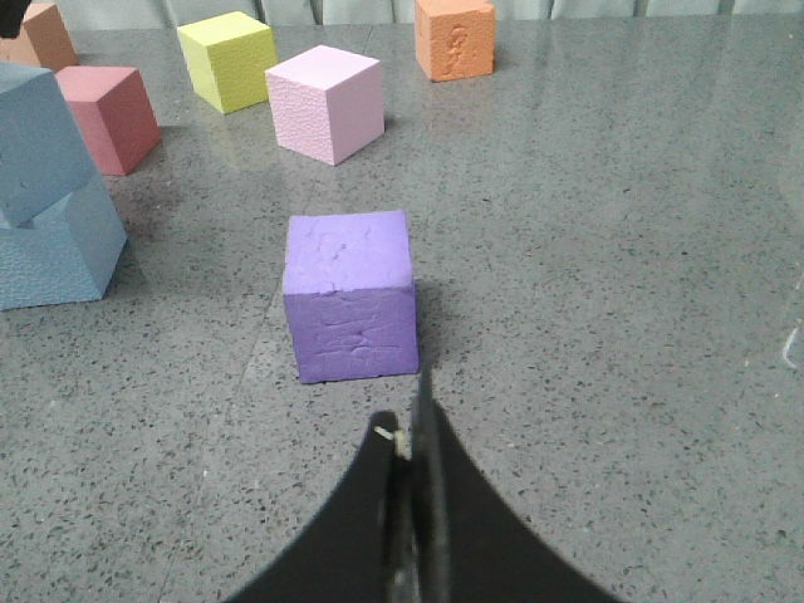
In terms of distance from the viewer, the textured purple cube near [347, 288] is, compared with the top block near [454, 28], closer.
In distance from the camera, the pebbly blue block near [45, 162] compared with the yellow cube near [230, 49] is closer.
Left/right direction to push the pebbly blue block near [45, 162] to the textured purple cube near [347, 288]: right.
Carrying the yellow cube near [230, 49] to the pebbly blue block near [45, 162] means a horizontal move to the left in the frame.
